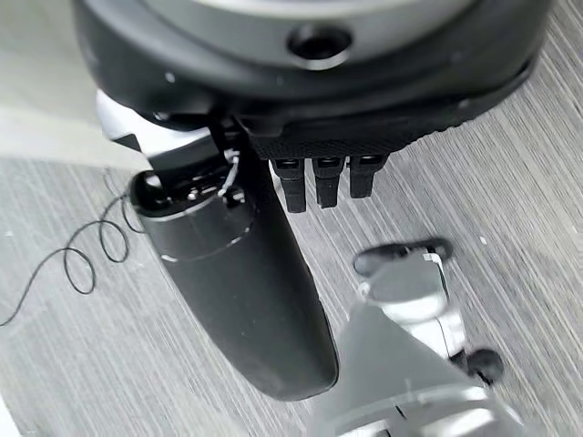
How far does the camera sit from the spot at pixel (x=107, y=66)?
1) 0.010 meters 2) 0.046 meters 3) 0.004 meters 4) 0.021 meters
2
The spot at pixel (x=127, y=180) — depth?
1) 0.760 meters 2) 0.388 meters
1
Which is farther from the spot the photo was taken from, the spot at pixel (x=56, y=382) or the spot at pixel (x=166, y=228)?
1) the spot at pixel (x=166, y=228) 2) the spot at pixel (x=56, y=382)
2
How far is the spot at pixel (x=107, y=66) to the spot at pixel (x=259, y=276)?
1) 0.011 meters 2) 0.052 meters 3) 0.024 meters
2
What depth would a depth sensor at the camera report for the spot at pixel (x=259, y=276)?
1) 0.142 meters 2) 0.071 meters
2
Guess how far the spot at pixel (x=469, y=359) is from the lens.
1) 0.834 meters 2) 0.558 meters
2
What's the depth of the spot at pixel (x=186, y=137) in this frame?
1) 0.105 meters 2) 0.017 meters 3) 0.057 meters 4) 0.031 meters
3
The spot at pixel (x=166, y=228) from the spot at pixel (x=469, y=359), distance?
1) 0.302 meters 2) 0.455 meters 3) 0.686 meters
3
